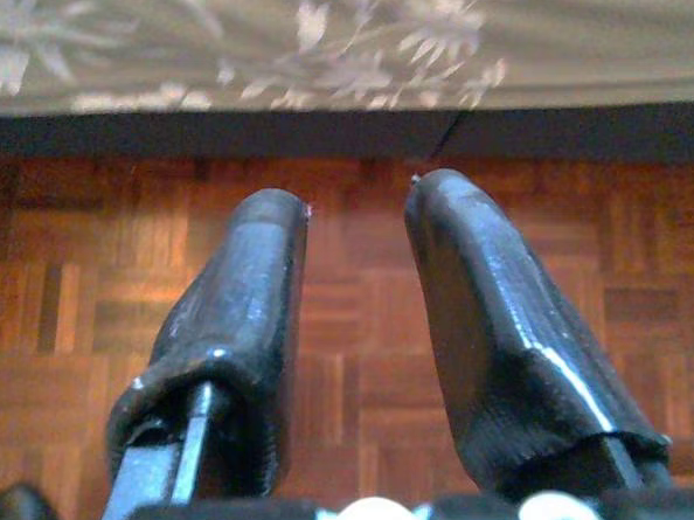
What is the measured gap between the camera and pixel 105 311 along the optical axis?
0.707 meters

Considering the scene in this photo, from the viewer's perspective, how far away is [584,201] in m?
0.835

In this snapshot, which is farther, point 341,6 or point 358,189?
point 358,189

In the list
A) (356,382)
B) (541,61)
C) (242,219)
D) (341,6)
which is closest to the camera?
(242,219)

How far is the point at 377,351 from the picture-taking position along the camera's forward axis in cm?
74.3

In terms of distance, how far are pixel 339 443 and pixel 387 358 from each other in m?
0.149

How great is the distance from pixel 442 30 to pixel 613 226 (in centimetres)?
58.2

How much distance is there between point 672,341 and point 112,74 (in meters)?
0.940

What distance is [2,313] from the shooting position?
695 millimetres

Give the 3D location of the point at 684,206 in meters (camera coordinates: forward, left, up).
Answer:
(0.843, -0.623, 0.099)

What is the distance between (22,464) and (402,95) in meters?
0.715

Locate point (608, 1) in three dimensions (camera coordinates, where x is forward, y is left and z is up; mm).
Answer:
(411, -235, 232)

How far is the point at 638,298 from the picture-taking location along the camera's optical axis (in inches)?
32.13

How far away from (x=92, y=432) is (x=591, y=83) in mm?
798

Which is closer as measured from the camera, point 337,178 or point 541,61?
point 541,61

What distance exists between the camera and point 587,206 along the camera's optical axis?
2.735 ft

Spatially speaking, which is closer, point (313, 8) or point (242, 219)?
point (242, 219)

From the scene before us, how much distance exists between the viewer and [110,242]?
0.728 m

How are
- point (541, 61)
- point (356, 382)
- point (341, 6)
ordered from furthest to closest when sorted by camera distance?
point (356, 382)
point (541, 61)
point (341, 6)

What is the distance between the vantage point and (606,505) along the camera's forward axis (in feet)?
0.187

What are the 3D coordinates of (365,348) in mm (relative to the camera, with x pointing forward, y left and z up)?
(743, -30, -141)

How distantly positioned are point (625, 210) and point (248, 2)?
0.752 metres

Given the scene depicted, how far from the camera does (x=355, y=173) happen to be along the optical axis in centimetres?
78.7
